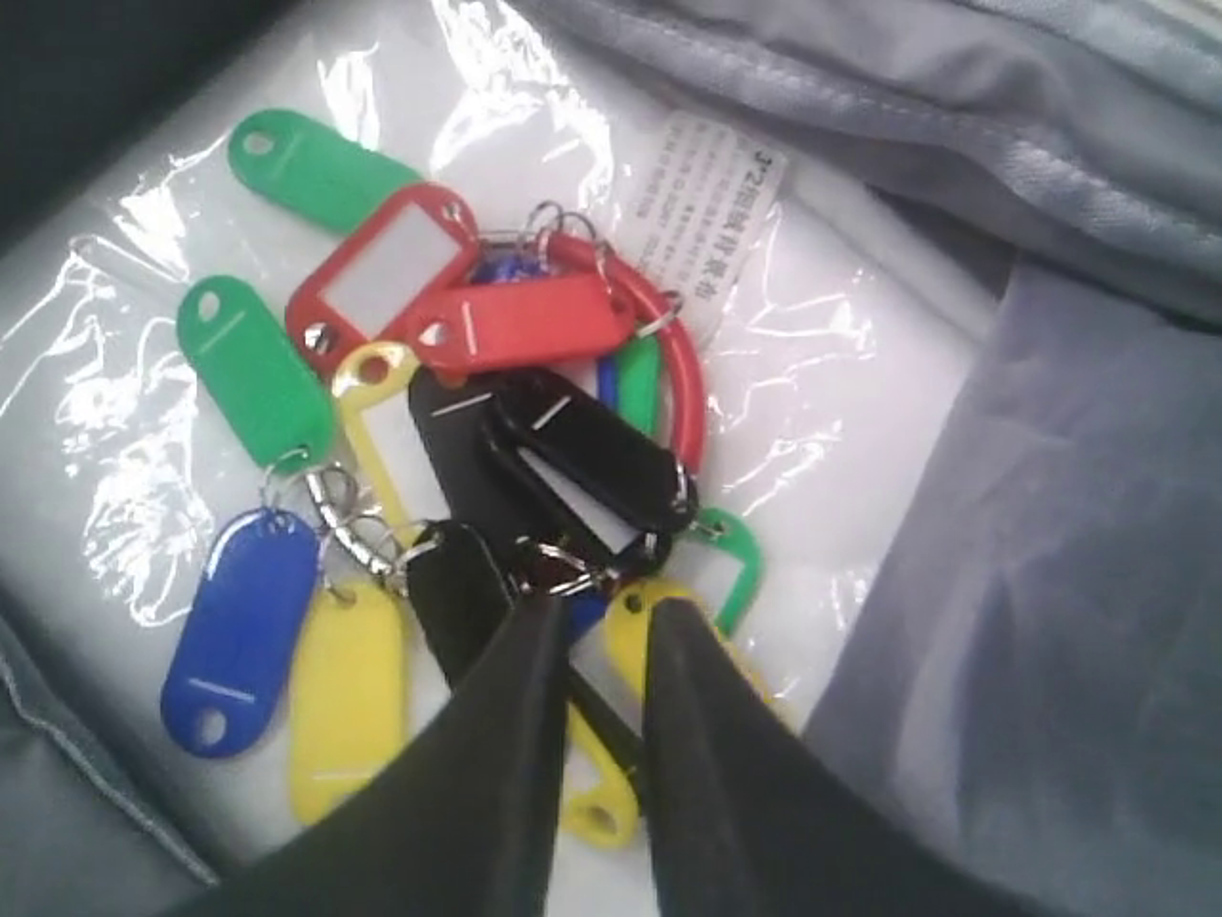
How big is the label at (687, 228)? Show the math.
Physical size: about 3.7 cm
Opposite edges: (662, 287), (732, 130)
Apparent size = sqrt((732 - 662)^2 + (287 - 130)^2) = 172 px
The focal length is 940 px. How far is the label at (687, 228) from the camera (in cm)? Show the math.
Distance = focal length * physical size / apparent size = 940 * 3.7 / 172 = 20.2 cm
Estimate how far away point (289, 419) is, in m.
0.19
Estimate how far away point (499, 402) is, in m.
0.18
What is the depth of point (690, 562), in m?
0.20
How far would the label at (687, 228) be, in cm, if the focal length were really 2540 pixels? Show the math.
Distance = focal length * physical size / apparent size = 2540 * 3.7 / 172 = 54.6 cm
